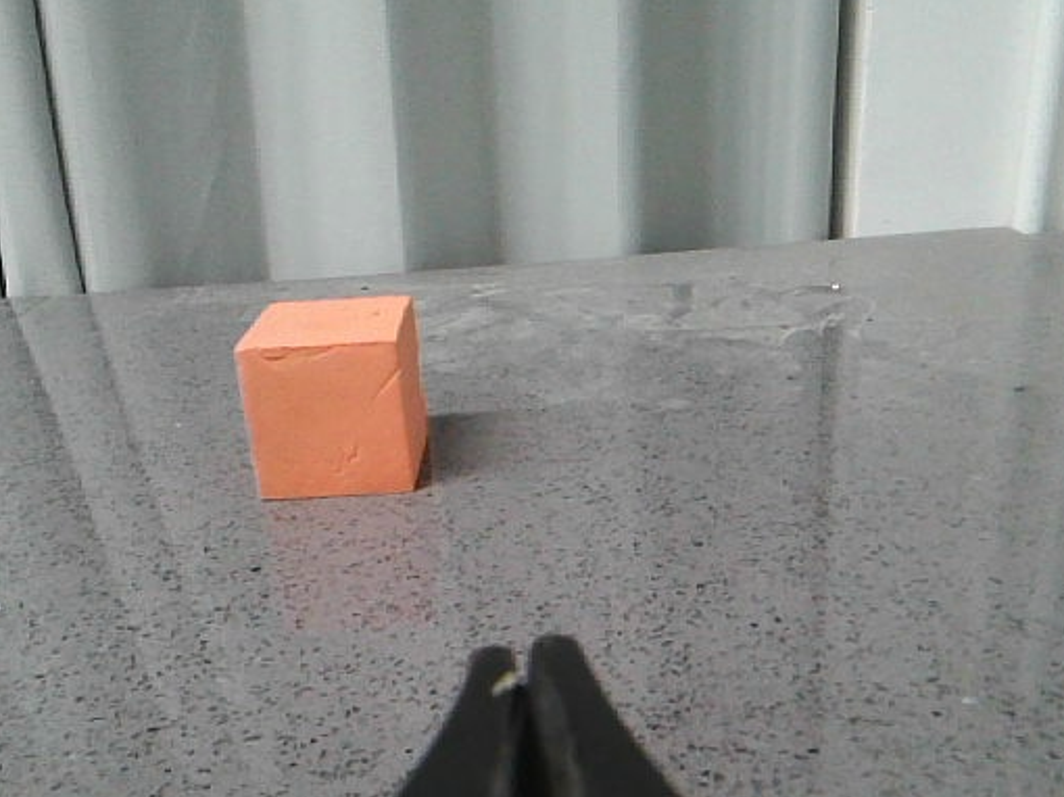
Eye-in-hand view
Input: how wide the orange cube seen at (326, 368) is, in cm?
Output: Close to 6.8 cm.
